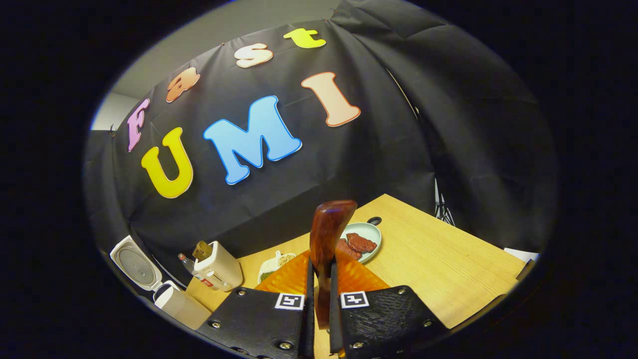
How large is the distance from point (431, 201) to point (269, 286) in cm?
90.4

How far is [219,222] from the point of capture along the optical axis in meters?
0.617

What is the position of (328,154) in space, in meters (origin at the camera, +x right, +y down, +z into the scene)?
(0.037, -0.131, 0.662)

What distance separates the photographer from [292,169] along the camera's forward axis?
2.135ft

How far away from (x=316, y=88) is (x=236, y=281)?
97.2 centimetres

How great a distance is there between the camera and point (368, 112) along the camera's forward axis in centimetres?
64.6

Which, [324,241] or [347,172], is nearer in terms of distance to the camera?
[324,241]

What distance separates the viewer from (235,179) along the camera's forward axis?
615mm

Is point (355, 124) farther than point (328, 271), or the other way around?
point (355, 124)

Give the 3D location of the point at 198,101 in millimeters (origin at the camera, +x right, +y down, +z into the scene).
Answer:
(-607, -459, 516)

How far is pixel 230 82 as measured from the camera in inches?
21.19

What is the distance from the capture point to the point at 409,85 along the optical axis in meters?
0.498

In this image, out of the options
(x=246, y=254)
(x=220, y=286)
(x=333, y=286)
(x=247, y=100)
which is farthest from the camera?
(x=246, y=254)

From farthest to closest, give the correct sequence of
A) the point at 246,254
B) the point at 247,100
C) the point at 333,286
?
the point at 246,254 > the point at 247,100 > the point at 333,286

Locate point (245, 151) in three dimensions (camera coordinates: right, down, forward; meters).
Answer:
(-0.312, -0.145, 0.609)

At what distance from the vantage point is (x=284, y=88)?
1.945 feet

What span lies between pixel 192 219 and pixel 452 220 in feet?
4.428

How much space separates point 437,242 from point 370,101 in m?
0.692

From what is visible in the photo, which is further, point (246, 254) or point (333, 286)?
point (246, 254)

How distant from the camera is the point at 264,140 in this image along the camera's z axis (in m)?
0.619

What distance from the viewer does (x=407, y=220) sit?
45.8 centimetres

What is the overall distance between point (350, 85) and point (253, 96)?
45.5 cm

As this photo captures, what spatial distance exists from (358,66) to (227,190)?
0.921m
